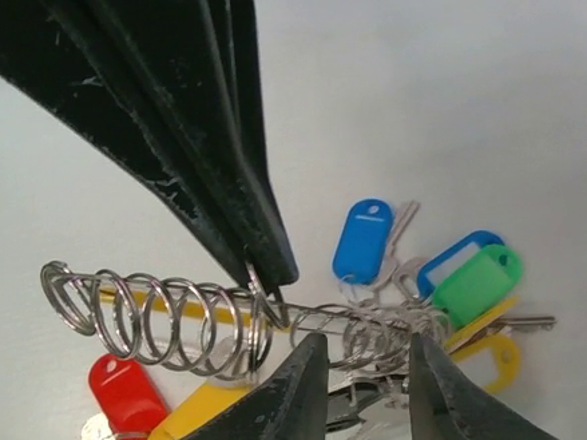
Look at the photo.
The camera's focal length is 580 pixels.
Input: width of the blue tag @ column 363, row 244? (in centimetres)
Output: approx. 2.2 centimetres
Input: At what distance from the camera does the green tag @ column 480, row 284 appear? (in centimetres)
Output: approx. 25.8 centimetres
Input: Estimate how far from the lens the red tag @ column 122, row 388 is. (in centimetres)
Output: approx. 24.6 centimetres
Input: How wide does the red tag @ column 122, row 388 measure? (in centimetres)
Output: approx. 2.2 centimetres
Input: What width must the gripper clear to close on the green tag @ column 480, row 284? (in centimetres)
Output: approx. 2.3 centimetres
